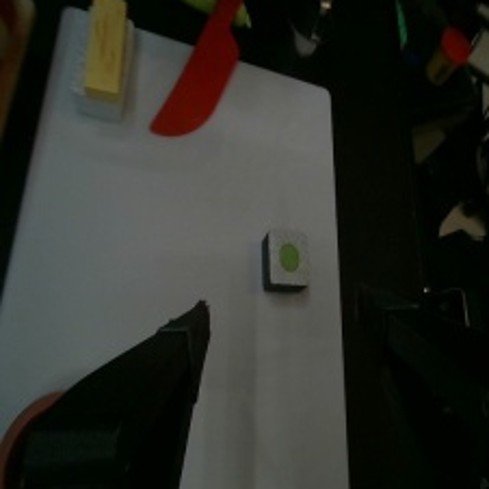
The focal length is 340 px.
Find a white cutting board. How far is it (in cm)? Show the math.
Pixel: (124, 228)
Edges: (9, 269), (336, 269)
Size in the image = 336 - 9 = 327 px
Real size ≈ 26.8 cm
Distance from the camera = focal length * real size / size in the image = 340 * 26.8 / 327 = 27.9 cm
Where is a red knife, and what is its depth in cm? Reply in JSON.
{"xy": [200, 85], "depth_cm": 33.4}
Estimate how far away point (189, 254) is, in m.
0.291
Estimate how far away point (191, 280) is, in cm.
28.6
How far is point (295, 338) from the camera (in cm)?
30.4
